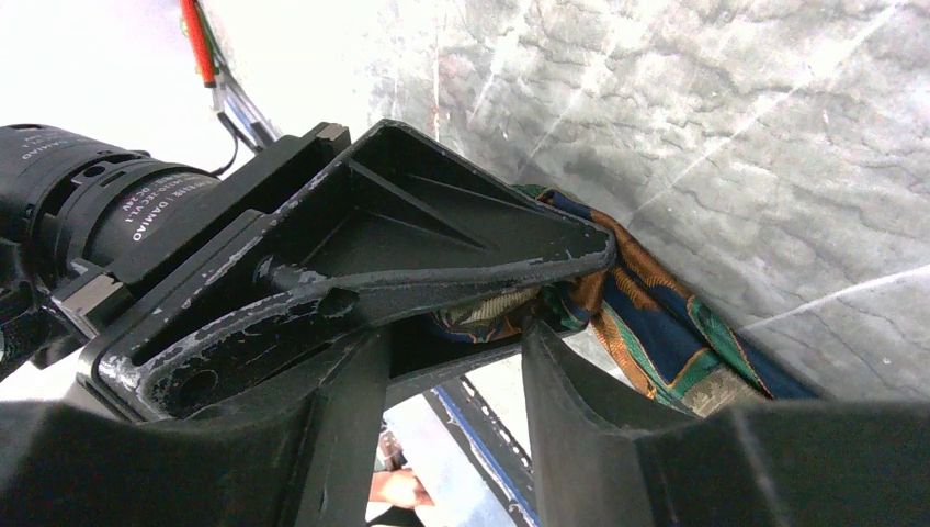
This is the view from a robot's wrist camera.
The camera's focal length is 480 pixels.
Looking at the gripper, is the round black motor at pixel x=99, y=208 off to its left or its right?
left
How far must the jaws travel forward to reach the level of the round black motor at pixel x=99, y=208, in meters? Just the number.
0.017
